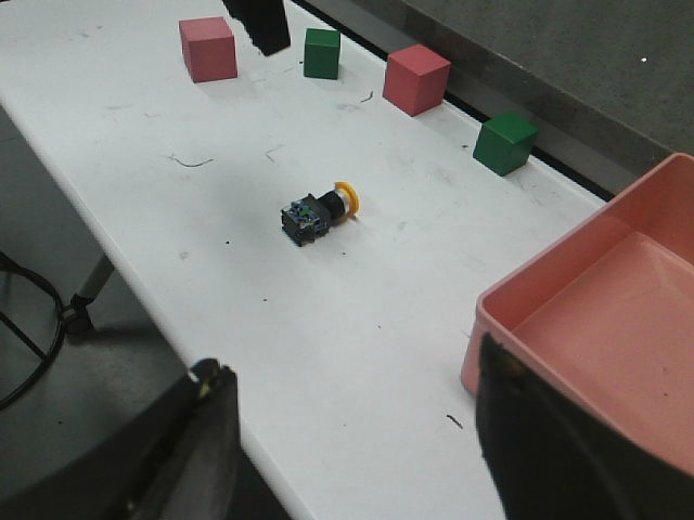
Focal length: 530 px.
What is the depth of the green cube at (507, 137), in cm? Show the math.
True size ≈ 6.9 cm
Edge pixels: (491, 169), (518, 116)
Size in the image = √((518 − 491)² + (169 − 116)²) = 59 px
Depth = focal length × true size ÷ size in the image = 530 × 6.9 ÷ 59 = 62.0 cm
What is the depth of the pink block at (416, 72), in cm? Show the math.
True size ≈ 9.1 cm
Edge pixels: (407, 113), (423, 45)
Size in the image = √((423 − 407)² + (113 − 45)²) = 70 px
Depth = focal length × true size ÷ size in the image = 530 × 9.1 ÷ 70 = 68.9 cm
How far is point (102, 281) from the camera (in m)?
1.261
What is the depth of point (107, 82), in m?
0.699
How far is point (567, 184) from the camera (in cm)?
63.7
